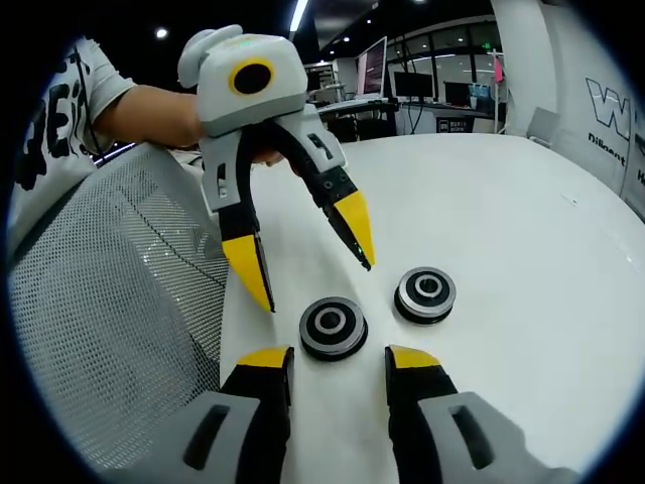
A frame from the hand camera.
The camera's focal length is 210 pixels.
| pixel <363, 286> z-depth (cm) | 16.7 |
| depth order pixel <474, 311> vs pixel <207, 103> - farther | pixel <474, 311> |
| distance from camera to pixel <375, 86> (cm) | 56.7 |
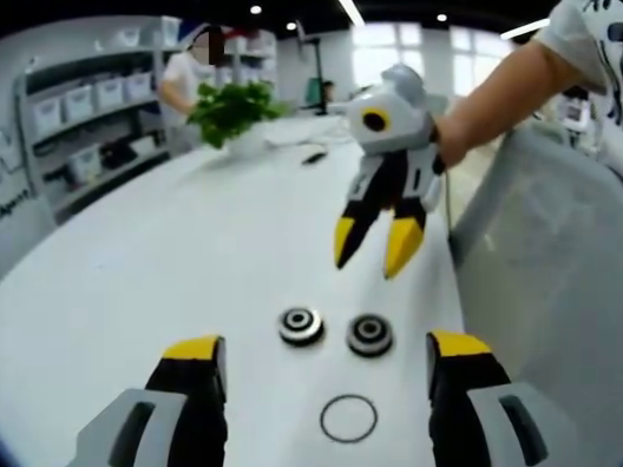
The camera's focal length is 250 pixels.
| pixel <401, 45> z-depth (cm) | 351.6 |
| depth order pixel <394, 320> vs pixel <361, 45> - farther | pixel <361, 45> |
| distance from camera to pixel <524, 273> (cm) | 20.2 |
